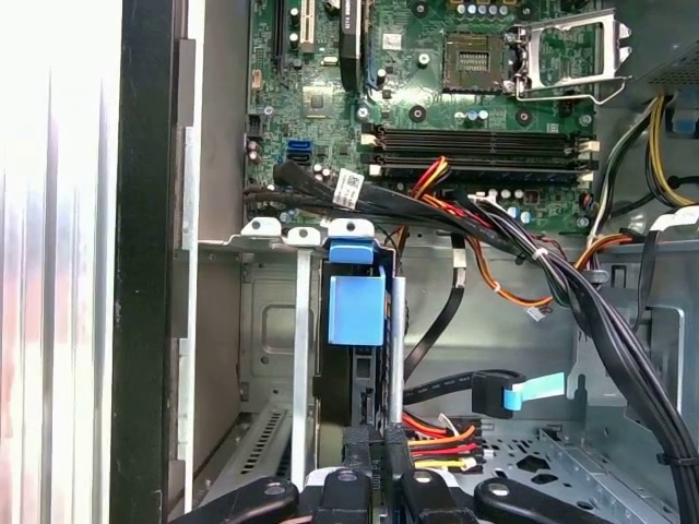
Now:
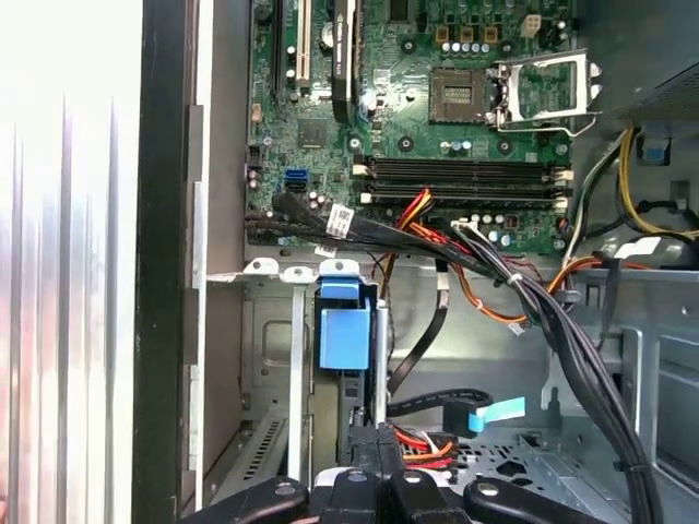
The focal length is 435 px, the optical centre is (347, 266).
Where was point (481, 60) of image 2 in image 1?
[498, 24]
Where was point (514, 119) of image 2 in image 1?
[535, 87]
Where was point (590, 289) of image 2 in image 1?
[615, 271]
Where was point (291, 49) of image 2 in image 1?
[294, 11]
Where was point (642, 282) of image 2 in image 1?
[683, 255]
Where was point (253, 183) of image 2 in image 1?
[253, 155]
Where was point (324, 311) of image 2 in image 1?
[334, 278]
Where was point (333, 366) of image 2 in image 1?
[343, 341]
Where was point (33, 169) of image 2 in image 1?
[17, 142]
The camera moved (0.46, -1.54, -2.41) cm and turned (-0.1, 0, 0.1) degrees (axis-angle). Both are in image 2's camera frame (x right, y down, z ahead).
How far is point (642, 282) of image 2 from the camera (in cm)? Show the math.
Match in image 1: (683, 255)
Lens distortion: small
With the camera's turn undone = (683, 255) rotated by (0.1, 0, -0.1) degrees = (683, 254)
Disparity in x = 683 - 642 = 41 px
Pixels from centre = 683 - 347 = 336 px
Depth = (focal length · move right - pixels from centre · move ahead) / disparity = (435 · 0.46 - 336 · (-2.41)) / 41 = (200.1 - (-809.76)) / 41 = 1009.86 / 41 = 24.6 cm
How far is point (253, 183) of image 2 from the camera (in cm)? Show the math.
Match in image 1: (253, 155)
Lens distortion: small
With the camera's turn undone = (253, 155) rotated by (0.1, 0, -0.1) degrees = (253, 154)
Disparity in y = 154 - 183 = -29 px
Pixels from centre = 154 - 266 = -112 px
Depth = (focal length · move down - pixels from centre · move ahead) / disparity = (435 · (-1.54) - (-112) · (-2.41)) / (-29) = (-669.9 - 269.92) / (-29) = -939.82 / (-29) = 32.4 cm
